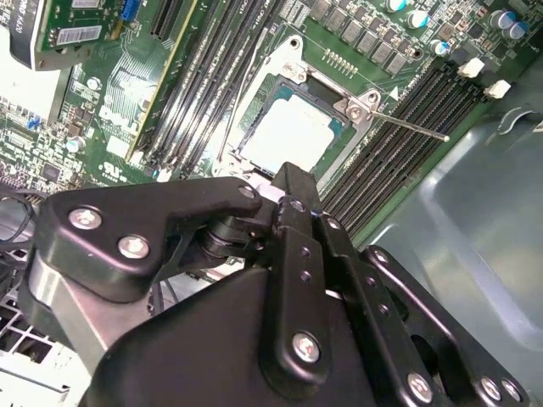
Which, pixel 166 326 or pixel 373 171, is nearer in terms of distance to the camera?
pixel 166 326

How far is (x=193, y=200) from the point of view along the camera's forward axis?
0.097m

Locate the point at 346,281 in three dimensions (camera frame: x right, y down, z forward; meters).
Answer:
(0.022, 0.024, 0.099)

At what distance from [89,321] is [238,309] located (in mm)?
29

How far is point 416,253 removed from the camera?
0.201m

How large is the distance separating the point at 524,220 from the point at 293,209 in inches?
4.32

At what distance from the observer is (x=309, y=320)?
2.80 inches

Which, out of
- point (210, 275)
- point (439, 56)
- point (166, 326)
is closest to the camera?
point (166, 326)

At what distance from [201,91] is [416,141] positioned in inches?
5.39

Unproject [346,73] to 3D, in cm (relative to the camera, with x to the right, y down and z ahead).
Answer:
(4.5, -7.5, 19.6)

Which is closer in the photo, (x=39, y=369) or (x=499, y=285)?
(x=499, y=285)

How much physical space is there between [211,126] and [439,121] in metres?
0.141

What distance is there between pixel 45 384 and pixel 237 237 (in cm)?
22.0

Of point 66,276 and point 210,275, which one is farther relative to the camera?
point 210,275

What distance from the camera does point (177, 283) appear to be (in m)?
0.304

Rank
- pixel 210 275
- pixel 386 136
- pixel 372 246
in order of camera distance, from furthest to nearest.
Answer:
1. pixel 210 275
2. pixel 386 136
3. pixel 372 246

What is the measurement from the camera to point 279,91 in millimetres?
198

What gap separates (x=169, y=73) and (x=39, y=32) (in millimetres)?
59

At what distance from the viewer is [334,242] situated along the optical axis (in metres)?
0.118

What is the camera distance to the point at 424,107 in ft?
0.658

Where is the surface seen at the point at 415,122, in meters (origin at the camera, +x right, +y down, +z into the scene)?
(0.089, -0.048, 0.205)

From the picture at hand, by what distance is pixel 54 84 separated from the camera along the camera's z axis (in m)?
0.201

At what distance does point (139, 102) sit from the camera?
211 millimetres
